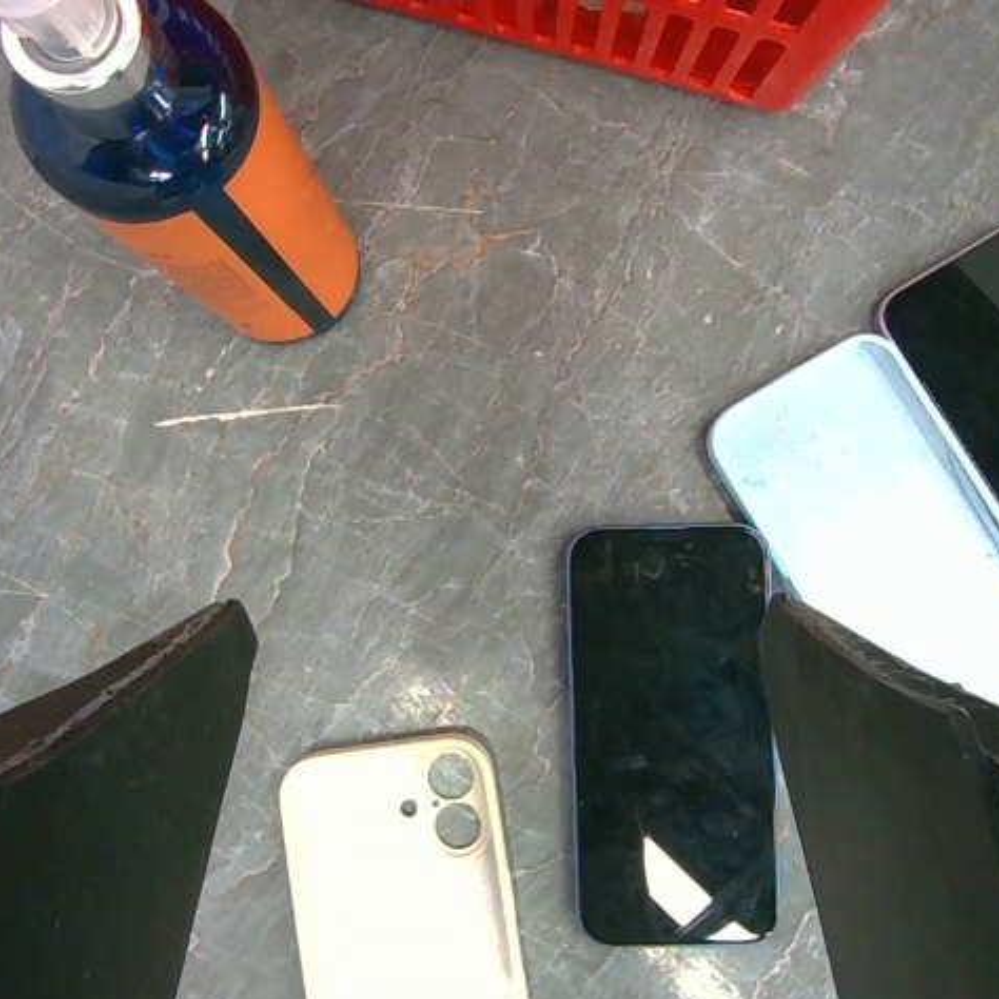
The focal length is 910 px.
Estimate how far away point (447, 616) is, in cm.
33.0
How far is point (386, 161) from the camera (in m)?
0.341
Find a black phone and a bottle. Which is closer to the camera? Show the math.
Black phone: at (669, 584), depth ≈ 32.0 cm
Bottle: at (159, 142), depth ≈ 19.8 cm
Compare the depths: 19.8 < 32.0
Closer to the camera: bottle
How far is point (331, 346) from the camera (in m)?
0.338
